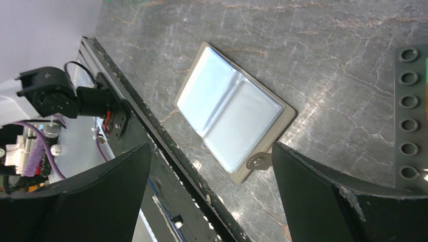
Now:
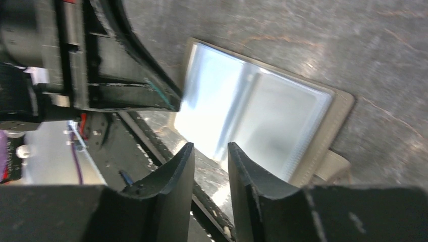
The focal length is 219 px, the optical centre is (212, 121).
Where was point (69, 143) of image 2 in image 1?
[94, 138]
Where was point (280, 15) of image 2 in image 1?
[243, 35]
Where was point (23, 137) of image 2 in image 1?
[57, 138]
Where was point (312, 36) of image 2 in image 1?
[261, 47]
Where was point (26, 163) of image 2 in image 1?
[56, 160]
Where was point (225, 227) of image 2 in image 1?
[207, 195]
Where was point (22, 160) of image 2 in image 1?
[54, 158]
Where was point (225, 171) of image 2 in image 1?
[207, 146]
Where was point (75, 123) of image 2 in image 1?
[101, 121]
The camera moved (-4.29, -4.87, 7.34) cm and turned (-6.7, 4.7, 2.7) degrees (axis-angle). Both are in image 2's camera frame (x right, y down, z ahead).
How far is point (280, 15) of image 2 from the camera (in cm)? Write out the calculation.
Same point in image 1: (243, 35)
Lens distortion: small
With the camera's turn undone = (243, 35) rotated by (6.7, -4.7, -2.7) degrees = (221, 4)
Shift in x = 221 - 280 = -59 px
Pixels from centre = 221 - 212 = 9 px
Depth = (focal length · move right - pixels from centre · move ahead) / shift = (219 · (-4.29) - 9 · 7.34) / (-59) = (-939.51 - 66.06) / (-59) = -1005.57 / (-59) = 17.0 cm
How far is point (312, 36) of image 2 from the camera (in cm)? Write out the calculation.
Same point in image 1: (261, 47)
Lens distortion: small
With the camera's turn undone = (261, 47) rotated by (6.7, -4.7, -2.7) degrees = (240, 17)
Shift in x = 240 - 312 = -72 px
Pixels from centre = 240 - 212 = 28 px
Depth = (focal length · move right - pixels from centre · move ahead) / shift = (219 · (-4.29) - 28 · 7.34) / (-72) = (-939.51 - 205.52) / (-72) = -1145.03 / (-72) = 15.9 cm
